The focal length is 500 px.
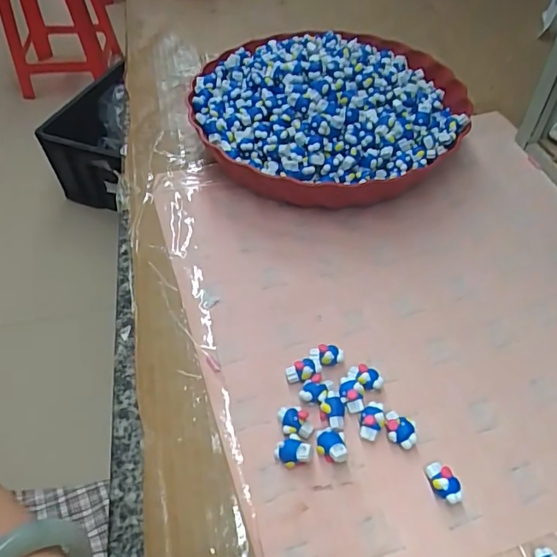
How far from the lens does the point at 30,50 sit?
7.135ft

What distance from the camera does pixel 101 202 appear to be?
5.113ft

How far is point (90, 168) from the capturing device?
142.4cm

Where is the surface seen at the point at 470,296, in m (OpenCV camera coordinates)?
(0.140, 0.013, 0.363)

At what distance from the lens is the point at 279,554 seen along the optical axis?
251mm

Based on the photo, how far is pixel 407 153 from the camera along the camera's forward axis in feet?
1.299

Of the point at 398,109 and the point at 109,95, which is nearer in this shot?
the point at 398,109

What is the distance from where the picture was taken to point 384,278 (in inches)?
14.53

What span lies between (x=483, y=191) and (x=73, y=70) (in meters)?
2.091

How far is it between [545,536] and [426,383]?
3.91 inches

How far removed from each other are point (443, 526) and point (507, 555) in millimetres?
32

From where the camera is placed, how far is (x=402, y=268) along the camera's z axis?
0.376 meters

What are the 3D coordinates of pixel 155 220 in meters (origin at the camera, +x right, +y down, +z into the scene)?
(-0.101, -0.047, 0.407)

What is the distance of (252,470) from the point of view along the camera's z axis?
27.8cm

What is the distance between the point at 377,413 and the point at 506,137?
0.347 meters

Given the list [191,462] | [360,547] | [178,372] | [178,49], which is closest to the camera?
[360,547]

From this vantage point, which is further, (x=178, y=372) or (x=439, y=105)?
(x=439, y=105)

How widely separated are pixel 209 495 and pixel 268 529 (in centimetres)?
3.6

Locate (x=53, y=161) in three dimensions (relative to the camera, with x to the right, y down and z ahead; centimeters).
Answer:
(-67.6, -35.3, 148.9)

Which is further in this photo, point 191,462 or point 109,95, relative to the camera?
point 109,95

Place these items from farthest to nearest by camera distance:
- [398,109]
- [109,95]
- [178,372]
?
[109,95] → [398,109] → [178,372]

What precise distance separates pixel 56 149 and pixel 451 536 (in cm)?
148.9

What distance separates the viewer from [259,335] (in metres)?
0.335
